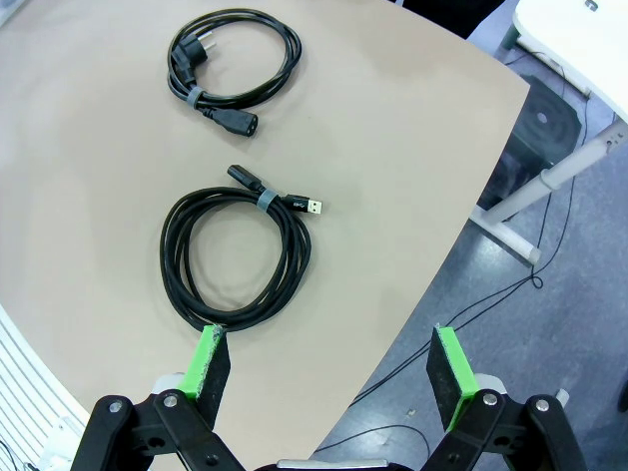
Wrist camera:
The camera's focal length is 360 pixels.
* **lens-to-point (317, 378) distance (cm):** 30.1
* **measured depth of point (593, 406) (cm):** 104.0
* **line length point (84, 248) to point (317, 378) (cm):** 27.7
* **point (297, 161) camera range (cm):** 34.3
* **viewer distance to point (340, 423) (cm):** 112.1
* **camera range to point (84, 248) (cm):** 33.3
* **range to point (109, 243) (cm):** 33.3
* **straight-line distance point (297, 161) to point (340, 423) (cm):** 106.5
